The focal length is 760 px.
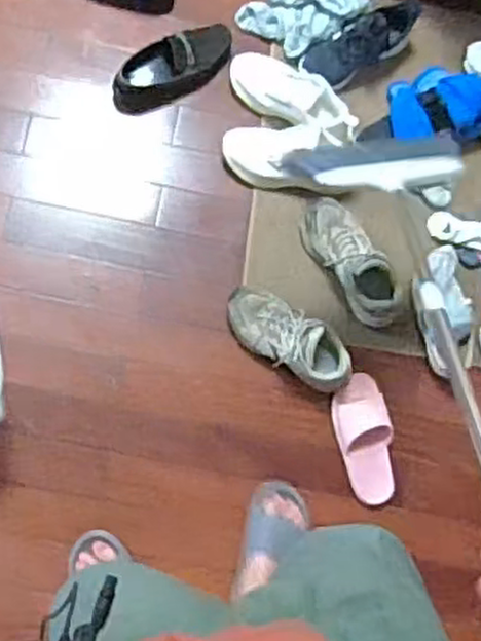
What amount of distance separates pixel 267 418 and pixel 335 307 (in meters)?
0.281

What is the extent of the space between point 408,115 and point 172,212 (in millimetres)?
559

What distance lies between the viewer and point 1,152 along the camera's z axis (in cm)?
169.6

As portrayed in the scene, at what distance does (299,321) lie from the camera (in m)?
1.533

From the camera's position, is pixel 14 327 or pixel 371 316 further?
pixel 371 316

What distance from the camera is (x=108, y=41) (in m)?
1.721

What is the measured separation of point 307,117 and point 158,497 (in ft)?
2.837

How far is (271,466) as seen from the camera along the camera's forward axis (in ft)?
5.265

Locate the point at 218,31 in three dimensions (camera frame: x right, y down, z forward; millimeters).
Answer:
(-51, -647, 1694)

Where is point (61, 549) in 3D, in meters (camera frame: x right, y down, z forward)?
(-0.353, 0.450, 1.475)

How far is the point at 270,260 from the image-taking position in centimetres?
168.3

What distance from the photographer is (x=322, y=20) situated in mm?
1742

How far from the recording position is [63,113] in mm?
1707

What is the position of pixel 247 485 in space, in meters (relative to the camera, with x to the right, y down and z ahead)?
(0.012, 0.342, 1.582)

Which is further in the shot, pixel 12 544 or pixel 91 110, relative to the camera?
pixel 91 110

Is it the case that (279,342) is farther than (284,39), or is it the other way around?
(284,39)

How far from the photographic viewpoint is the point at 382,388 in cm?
164.8

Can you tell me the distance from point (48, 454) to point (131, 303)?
36.1cm

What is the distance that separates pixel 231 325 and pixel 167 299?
163mm

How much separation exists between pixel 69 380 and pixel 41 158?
1.746 ft

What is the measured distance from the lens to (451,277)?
5.458ft
